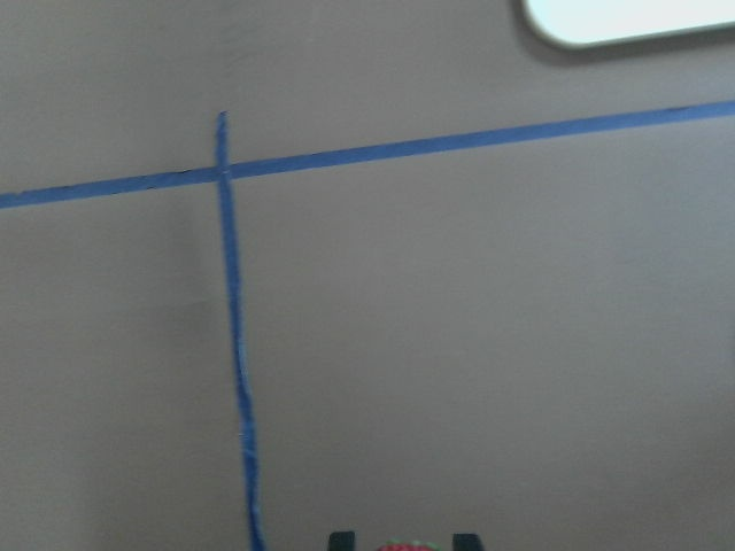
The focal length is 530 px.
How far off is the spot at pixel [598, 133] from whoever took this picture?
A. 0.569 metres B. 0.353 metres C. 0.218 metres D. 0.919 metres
B
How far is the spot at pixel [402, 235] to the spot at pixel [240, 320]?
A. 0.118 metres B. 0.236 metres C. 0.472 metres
A
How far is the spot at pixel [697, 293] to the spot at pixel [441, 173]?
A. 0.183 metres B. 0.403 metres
A
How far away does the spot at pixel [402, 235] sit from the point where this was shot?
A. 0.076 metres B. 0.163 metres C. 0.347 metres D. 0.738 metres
C
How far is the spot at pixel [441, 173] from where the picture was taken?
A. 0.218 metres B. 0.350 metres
B
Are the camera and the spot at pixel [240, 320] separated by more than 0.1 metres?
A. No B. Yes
B
